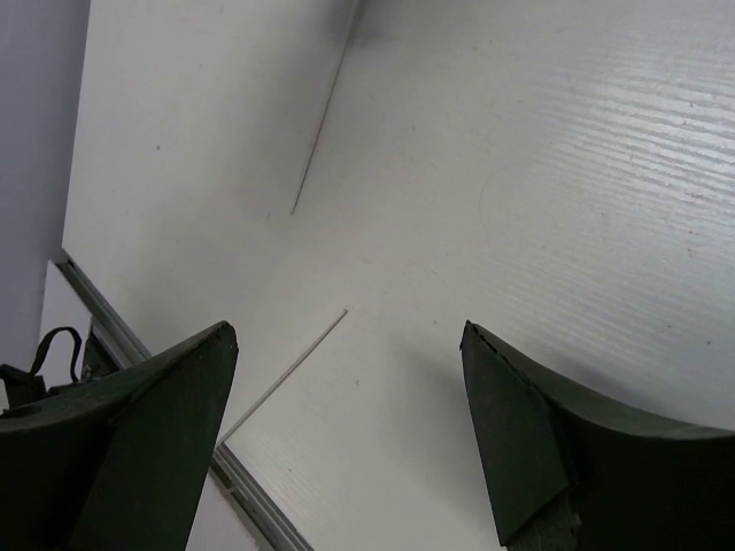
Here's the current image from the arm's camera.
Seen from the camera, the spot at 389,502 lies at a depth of 27.6 centimetres.
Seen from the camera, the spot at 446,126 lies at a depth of 24.4 centimetres.
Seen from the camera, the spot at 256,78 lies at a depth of 35.1 centimetres.
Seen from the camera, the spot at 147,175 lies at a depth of 47.7 centimetres.
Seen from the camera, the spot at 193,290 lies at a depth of 42.0 centimetres.
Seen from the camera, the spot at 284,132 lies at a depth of 33.1 centimetres.
